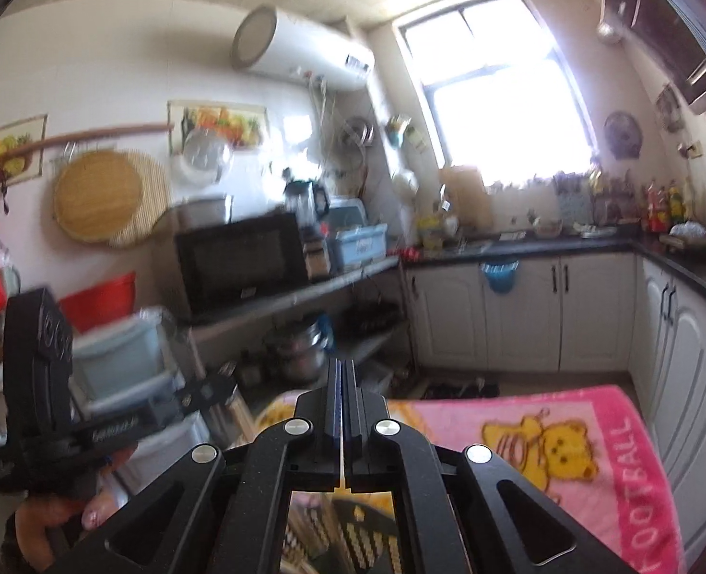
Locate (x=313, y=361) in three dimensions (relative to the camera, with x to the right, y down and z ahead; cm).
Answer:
(-14.4, 27.7, 106.7)

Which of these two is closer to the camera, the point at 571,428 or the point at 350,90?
the point at 571,428

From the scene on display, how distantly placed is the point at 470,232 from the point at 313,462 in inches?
77.13

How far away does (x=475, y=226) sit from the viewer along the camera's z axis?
5.865ft

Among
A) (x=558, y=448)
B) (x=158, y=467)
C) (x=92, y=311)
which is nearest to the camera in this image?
(x=558, y=448)

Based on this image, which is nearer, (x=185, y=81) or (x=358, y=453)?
(x=358, y=453)

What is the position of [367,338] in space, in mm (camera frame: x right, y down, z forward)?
(72, 252, 1428)

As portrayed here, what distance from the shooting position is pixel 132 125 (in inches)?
32.41

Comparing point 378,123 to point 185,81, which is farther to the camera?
point 378,123

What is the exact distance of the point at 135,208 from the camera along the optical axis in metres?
0.85

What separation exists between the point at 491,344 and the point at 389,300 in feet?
2.09

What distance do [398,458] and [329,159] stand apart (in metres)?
1.89

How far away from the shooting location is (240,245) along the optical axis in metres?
0.81

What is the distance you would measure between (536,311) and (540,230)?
508 millimetres

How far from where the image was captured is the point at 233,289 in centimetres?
81.0

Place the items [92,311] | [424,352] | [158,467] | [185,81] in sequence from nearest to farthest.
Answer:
[92,311], [158,467], [185,81], [424,352]

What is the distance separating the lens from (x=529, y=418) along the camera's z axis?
42.8cm

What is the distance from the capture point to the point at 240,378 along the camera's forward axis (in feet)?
3.53

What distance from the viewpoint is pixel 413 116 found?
1.85 metres

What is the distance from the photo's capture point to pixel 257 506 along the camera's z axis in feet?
0.16

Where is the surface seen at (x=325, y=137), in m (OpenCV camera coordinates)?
(-0.163, -0.952, 1.702)

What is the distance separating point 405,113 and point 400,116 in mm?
127

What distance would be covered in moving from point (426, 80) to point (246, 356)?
2.24 meters
